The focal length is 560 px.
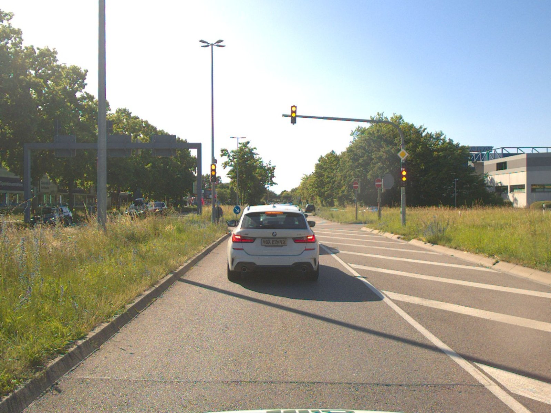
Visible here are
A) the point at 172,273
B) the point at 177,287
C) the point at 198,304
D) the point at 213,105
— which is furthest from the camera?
the point at 213,105

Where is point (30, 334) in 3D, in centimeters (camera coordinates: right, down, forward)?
(-242, 121, 552)

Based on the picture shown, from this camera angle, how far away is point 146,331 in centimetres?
681

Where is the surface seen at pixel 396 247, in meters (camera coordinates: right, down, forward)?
(4.28, 1.39, 19.56)

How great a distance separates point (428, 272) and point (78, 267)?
761cm

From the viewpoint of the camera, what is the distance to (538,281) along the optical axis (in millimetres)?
11333

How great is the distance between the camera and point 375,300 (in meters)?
8.94

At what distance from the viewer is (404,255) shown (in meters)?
16.8

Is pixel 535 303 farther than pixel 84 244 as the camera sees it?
No

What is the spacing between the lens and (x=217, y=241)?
67.3 ft

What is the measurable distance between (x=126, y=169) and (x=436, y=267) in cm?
6617

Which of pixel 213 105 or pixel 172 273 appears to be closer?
pixel 172 273

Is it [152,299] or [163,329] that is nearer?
[163,329]

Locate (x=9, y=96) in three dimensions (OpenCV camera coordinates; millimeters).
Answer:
(-21820, -8653, 45857)

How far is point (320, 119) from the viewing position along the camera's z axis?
90.0 ft

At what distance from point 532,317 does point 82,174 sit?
59643mm

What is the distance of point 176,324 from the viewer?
711 cm

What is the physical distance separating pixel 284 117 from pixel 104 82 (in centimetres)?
1327

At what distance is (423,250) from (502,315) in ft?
36.6

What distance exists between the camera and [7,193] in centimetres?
6714

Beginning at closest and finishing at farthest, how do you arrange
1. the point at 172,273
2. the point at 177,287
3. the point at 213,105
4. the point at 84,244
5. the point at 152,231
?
the point at 177,287
the point at 172,273
the point at 84,244
the point at 152,231
the point at 213,105

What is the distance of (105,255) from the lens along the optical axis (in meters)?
11.9

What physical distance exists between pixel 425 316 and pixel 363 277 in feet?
12.9
